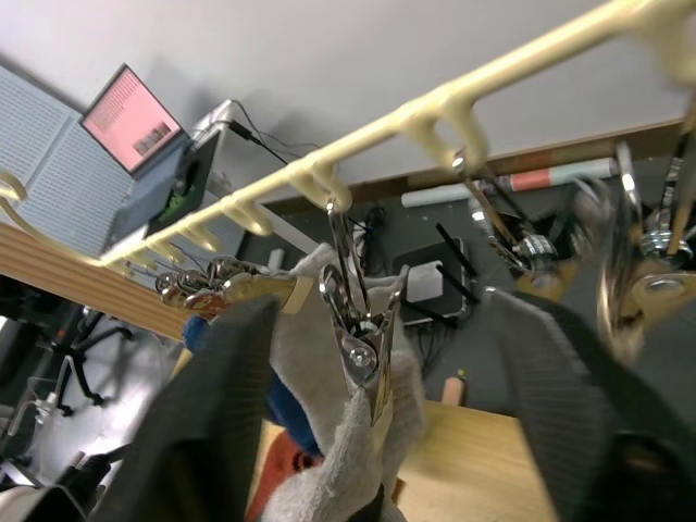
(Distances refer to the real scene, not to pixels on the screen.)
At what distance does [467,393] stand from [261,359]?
1.01 m

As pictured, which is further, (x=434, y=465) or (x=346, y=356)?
(x=434, y=465)

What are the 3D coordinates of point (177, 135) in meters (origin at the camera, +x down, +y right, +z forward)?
(-0.365, -0.507, 1.257)

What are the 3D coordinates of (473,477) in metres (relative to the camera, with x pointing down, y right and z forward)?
(0.156, 0.089, 0.300)

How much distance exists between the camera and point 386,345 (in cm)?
14.5

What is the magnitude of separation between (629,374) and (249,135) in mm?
1153

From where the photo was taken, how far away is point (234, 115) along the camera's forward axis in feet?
3.72

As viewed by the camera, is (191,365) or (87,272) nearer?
(191,365)

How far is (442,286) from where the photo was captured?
1.12m

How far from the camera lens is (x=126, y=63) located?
4.151ft

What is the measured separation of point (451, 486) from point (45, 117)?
189.0 centimetres

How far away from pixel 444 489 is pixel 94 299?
406mm

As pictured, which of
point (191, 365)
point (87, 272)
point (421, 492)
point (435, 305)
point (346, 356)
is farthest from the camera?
point (435, 305)

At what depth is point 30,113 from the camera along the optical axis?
155.0 cm

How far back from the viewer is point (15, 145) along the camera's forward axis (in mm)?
1534

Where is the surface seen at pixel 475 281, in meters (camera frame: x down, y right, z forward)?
(0.060, 0.335, 1.125)

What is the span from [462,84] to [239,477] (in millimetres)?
117

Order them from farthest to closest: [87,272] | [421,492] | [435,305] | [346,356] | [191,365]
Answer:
[435,305]
[87,272]
[421,492]
[346,356]
[191,365]

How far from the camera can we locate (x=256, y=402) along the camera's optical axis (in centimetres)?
8.3

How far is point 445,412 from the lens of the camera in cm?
33.4

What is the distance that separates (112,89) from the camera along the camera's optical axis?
1243mm

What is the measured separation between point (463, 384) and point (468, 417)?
732 millimetres
